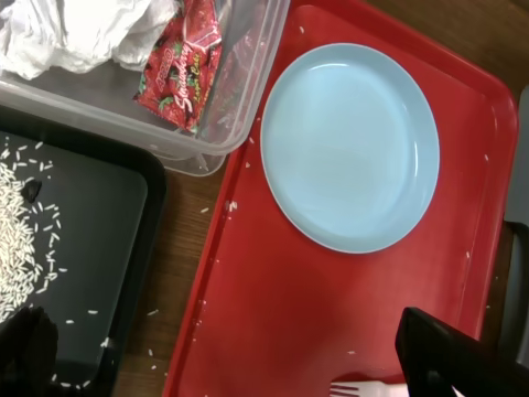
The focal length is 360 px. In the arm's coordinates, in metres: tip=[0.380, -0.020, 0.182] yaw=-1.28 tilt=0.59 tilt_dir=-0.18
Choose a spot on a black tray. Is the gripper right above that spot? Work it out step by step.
Black tray: pixel (107, 185)
Where the gripper would land: (154, 258)
Error right in the picture: about -0.037 m
Error up in the picture: about 0.056 m
Picture right, in the arm's axes = (cos(yaw), sin(yaw)) = (cos(-1.28), sin(-1.28)) = (0.287, -0.958)
Picture up, in the arm's axes = (-sin(yaw), cos(yaw)) = (0.958, 0.287)
Move = error right * picture right + error up * picture up = -0.037 * (0.287, -0.958) + 0.056 * (0.958, 0.287) = (0.043, 0.052) m
Goal = tip + move = (0.380, -0.020) + (0.043, 0.052) = (0.423, 0.032) m
Distance to move = sqrt(0.043^2 + 0.052^2) = 0.067 m
Lined up (within 0.02 m)? 0.067 >= 0.02, so no
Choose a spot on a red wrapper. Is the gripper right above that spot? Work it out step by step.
Red wrapper: pixel (183, 61)
Where the gripper would land: (154, 258)
Error right in the picture: about 0.016 m
Error up in the picture: about 0.152 m
Picture right, in the arm's axes = (cos(yaw), sin(yaw)) = (cos(-1.28), sin(-1.28)) = (0.287, -0.958)
Picture up, in the arm's axes = (-sin(yaw), cos(yaw)) = (0.958, 0.287)
Move = error right * picture right + error up * picture up = 0.016 * (0.287, -0.958) + 0.152 * (0.958, 0.287) = (0.150, 0.028) m
Goal = tip + move = (0.380, -0.020) + (0.150, 0.028) = (0.530, 0.008) m
Distance to move = sqrt(0.150^2 + 0.028^2) = 0.153 m
Lined up (within 0.02 m)? 0.153 >= 0.02, so no
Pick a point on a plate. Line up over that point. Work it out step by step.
Plate: pixel (349, 145)
Where the gripper would land: (154, 258)
Error right in the picture: about 0.175 m
Error up in the picture: about 0.101 m
Picture right, in the arm's axes = (cos(yaw), sin(yaw)) = (cos(-1.28), sin(-1.28)) = (0.287, -0.958)
Picture up, in the arm's axes = (-sin(yaw), cos(yaw)) = (0.958, 0.287)
Move = error right * picture right + error up * picture up = 0.175 * (0.287, -0.958) + 0.101 * (0.958, 0.287) = (0.147, -0.139) m
Goal = tip + move = (0.380, -0.020) + (0.147, -0.139) = (0.527, -0.159) m
Distance to move = sqrt(0.147^2 + (-0.139)^2) = 0.202 m
Lined up before the move (within 0.02 m)? 0.202 >= 0.02, so no
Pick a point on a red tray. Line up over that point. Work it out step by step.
Red tray: pixel (295, 307)
Where the gripper would land: (154, 258)
Error right in the picture: about 0.122 m
Error up in the picture: about -0.044 m
Picture right, in the arm's axes = (cos(yaw), sin(yaw)) = (cos(-1.28), sin(-1.28)) = (0.287, -0.958)
Picture up, in the arm's axes = (-sin(yaw), cos(yaw)) = (0.958, 0.287)
Move = error right * picture right + error up * picture up = 0.122 * (0.287, -0.958) + (-0.044) * (0.958, 0.287) = (-0.007, -0.130) m
Goal = tip + move = (0.380, -0.020) + (-0.007, -0.130) = (0.373, -0.150) m
Distance to move = sqrt((-0.007)^2 + (-0.130)^2) = 0.130 m
Lined up before the move (within 0.02 m)? 0.130 >= 0.02, so no
